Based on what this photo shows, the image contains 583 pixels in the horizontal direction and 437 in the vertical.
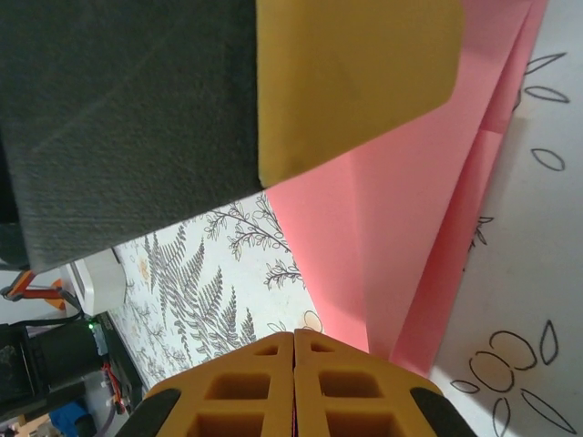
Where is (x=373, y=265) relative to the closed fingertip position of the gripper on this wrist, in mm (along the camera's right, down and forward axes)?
(21, -21, 3)

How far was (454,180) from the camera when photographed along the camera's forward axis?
75 millimetres

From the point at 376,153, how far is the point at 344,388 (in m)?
0.054

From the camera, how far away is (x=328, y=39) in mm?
39

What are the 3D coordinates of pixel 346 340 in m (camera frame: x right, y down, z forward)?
(0.017, 0.038, 0.111)

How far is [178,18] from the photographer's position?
0.036 m

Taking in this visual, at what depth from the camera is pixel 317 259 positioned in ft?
0.375

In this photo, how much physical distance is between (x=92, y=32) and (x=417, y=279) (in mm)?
79

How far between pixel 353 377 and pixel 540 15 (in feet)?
0.243

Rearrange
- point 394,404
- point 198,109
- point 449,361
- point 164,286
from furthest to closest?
point 164,286 > point 449,361 > point 394,404 > point 198,109

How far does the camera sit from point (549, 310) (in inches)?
2.72

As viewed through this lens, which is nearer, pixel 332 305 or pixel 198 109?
pixel 198 109

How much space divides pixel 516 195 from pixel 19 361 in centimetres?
45.7

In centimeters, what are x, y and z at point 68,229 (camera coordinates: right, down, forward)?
(-2.7, 0.1, 4.3)

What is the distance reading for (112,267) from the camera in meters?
0.306

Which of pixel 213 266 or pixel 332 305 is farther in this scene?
pixel 213 266

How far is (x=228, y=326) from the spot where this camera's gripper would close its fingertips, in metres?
0.092

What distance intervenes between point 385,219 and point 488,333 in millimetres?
34

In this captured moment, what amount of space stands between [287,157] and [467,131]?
48 mm

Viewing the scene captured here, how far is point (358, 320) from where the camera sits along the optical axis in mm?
105

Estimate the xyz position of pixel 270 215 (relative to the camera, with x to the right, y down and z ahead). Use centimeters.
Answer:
(-0.8, -0.1, 13.2)

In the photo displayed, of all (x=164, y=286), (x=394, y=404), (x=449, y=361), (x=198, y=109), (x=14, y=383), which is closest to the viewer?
(x=198, y=109)

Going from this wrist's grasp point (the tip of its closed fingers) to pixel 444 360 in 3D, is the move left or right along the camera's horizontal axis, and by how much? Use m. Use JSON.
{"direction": "right", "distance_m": 0.037}

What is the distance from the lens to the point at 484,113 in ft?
0.226

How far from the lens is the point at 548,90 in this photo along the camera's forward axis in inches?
2.44

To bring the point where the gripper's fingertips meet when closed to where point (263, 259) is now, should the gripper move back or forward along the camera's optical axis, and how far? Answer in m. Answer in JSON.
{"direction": "forward", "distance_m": 0.047}
